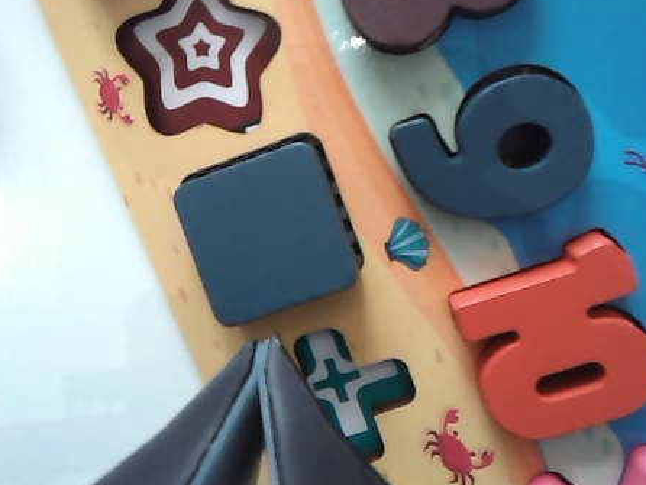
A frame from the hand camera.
Question: Is the point at (244, 225) at less than 8 cm from the camera?
Answer: nope

Question: How far away from the viewer does the point at (299, 77) sit, in cm?
Answer: 14.4 cm

Question: Is the point at (63, 18) less than 7 cm from the camera?
Answer: nope

Question: depth from camera for the point at (15, 336)
(Unit: cm)
Answer: 16.2 cm

Question: Estimate the camera's range to the point at (572, 236). (Unit: cm)
Answer: 14.9 cm

